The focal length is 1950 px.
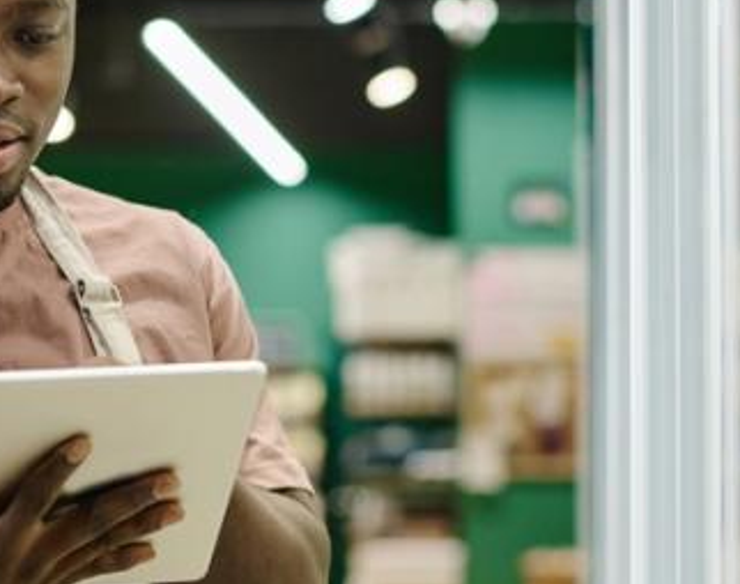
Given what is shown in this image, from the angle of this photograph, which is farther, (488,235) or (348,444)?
(348,444)

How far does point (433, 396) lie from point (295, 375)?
75.0 inches

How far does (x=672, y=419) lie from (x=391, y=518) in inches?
348

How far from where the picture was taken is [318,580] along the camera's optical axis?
5.32 ft

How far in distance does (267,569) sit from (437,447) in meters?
10.8

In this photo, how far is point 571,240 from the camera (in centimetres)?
861

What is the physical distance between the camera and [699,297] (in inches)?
64.7

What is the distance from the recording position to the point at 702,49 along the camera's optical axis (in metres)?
1.58

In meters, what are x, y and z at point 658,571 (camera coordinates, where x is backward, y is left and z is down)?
(-1.90, -0.28, 0.27)

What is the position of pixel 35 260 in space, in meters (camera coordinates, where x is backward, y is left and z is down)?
(-1.59, 0.27, -0.03)

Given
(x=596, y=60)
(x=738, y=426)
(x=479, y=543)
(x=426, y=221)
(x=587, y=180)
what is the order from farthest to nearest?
1. (x=426, y=221)
2. (x=479, y=543)
3. (x=587, y=180)
4. (x=596, y=60)
5. (x=738, y=426)

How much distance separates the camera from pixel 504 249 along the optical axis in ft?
28.3

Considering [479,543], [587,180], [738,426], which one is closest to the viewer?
[738,426]

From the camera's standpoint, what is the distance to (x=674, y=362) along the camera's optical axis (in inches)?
72.5

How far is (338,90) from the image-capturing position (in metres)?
14.1

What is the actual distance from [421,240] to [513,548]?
472 centimetres

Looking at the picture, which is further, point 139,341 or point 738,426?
point 139,341

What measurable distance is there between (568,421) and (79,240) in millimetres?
6865

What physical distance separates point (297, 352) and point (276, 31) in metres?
2.31

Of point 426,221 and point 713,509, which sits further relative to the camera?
point 426,221

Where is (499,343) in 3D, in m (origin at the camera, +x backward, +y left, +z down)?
(-8.53, -0.56, 0.22)

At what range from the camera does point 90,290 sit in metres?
1.59

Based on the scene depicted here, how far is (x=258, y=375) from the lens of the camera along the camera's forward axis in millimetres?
1330
